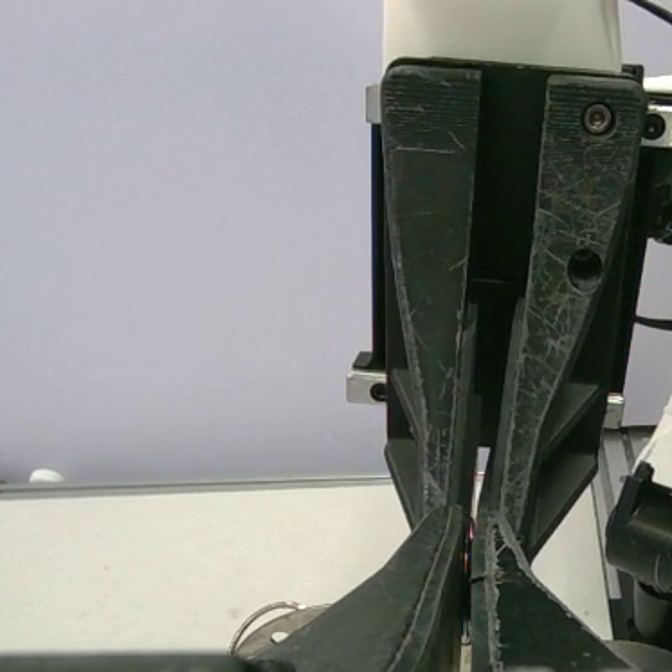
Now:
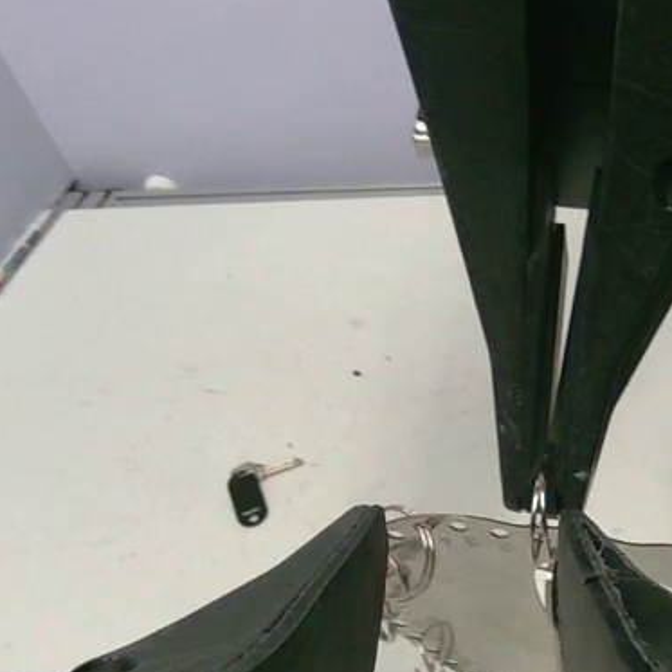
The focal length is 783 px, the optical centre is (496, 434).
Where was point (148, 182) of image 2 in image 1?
[33, 475]
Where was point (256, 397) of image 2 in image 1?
out of view
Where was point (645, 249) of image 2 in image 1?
moved
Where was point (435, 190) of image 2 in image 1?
[317, 482]
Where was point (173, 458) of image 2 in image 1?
out of view
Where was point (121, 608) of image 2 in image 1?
out of view
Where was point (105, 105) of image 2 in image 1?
[0, 405]
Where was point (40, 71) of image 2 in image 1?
out of view
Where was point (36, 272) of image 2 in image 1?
out of view
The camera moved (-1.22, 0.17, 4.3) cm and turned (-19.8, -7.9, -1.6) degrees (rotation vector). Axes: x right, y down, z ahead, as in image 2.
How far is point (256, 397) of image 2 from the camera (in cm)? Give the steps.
In image 1: out of view, so can't triangulate
Estimated depth ≈ 62.4 cm
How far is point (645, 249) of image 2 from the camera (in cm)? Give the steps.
In image 1: it moved, so can't triangulate
Estimated depth ≈ 14.1 cm
